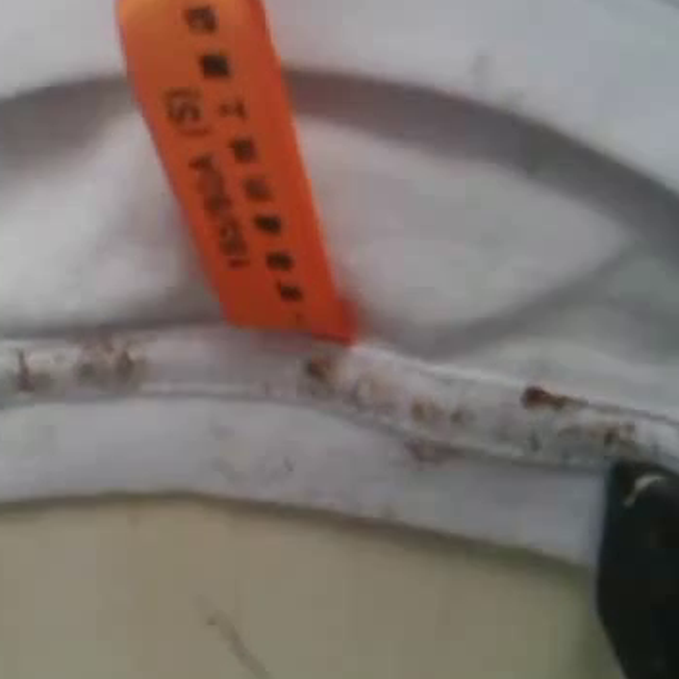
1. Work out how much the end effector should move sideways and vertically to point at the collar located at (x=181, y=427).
0.6 cm left and 0.9 cm up.
